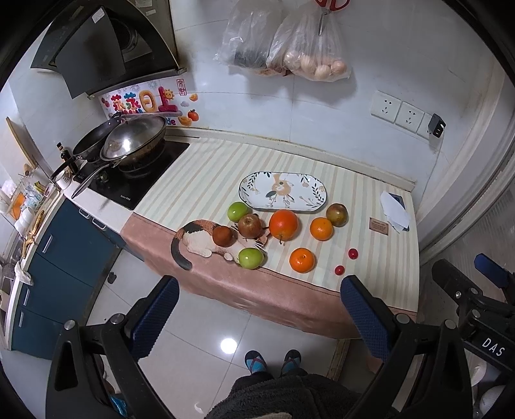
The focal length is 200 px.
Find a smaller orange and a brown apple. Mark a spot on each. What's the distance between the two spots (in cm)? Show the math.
Smaller orange: at (321, 228), depth ~ 50.4 cm
Brown apple: at (249, 224), depth ~ 50.1 cm
Offset in the image plane ~ 18.8 cm
Depth offset = 50.4 - 50.1 = 0.3 cm
Straight-line distance = sqrt(offset in the image plane**2 + depth offset**2) = sqrt(18.8**2 + 0.3**2) = 18.8 cm
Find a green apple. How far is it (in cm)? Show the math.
Location: (251, 258)
Opposite edges: (238, 258), (263, 258)
Apparent size = 263 - 238 = 25 px
True size ~ 6.2 cm
Distance from the camera = focal length * true size / apparent size = 200 * 6.2 / 25 = 49.6 cm
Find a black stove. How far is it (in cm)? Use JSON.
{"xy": [118, 187], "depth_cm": 68.2}
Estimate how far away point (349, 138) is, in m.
0.608
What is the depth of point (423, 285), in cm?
52.1
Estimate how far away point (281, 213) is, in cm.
51.0
